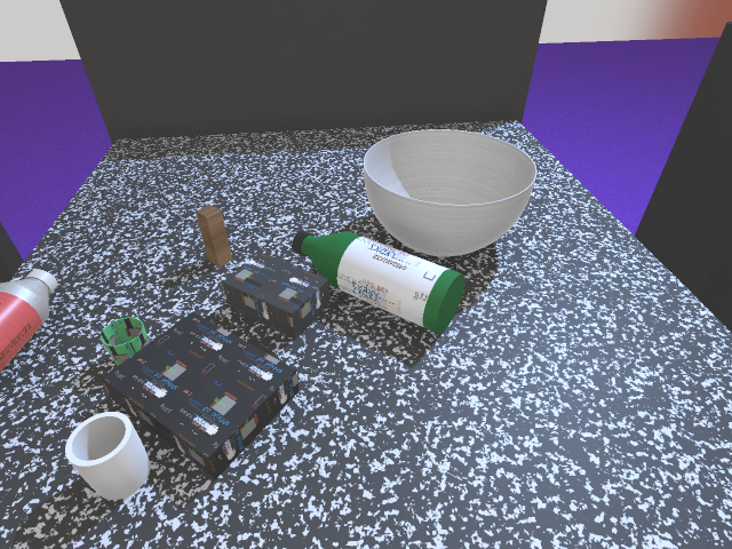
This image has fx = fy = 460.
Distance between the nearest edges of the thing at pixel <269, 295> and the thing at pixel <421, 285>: 0.9 cm
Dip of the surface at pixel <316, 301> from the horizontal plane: 90°
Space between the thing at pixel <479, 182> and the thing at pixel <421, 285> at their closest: 2.7 cm
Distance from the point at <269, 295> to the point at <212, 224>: 13.4 cm
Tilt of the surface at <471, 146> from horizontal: 85°
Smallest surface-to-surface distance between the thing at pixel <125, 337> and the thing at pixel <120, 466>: 8.9 cm
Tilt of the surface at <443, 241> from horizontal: 67°
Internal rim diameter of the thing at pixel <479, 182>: 21.0 cm
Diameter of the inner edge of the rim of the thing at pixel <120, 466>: 3.7 cm
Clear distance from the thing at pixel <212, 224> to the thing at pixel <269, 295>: 6.1 cm
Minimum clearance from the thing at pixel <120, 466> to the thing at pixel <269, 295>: 16.9 cm
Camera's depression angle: 39°
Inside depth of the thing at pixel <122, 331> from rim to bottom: 3.7 cm
